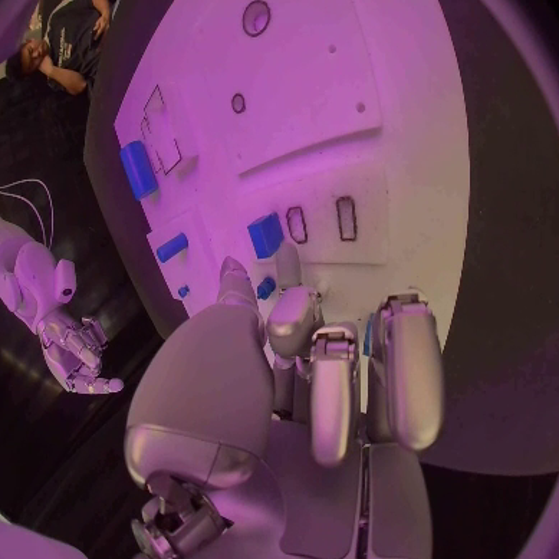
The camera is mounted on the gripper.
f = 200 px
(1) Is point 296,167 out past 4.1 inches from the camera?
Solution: yes
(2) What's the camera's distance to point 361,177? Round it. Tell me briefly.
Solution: The depth at point 361,177 is 4 inches.
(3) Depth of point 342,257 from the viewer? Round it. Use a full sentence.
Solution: Relative to the camera, point 342,257 sits at a depth of 5 inches.
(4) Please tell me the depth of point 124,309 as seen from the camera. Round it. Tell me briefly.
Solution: In camera coordinates, point 124,309 has a depth of 36 inches.
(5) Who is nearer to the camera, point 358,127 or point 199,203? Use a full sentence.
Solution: Of point 358,127 and point 199,203, the one in front from the camera's view is point 358,127.
